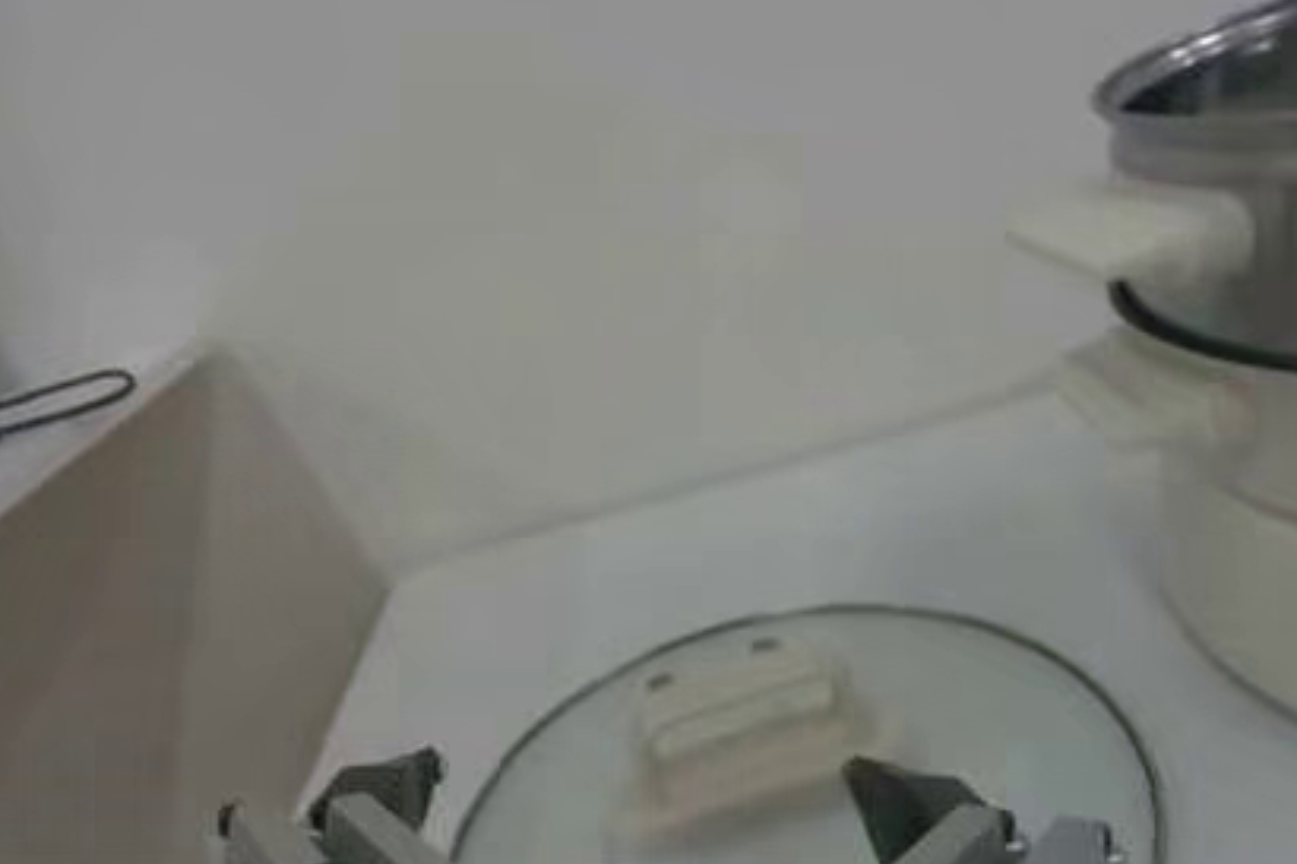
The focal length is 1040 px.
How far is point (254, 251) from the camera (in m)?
0.67
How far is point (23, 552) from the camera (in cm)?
76.1
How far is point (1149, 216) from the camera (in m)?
0.31
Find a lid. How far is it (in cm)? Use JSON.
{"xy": [675, 773], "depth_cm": 40.3}
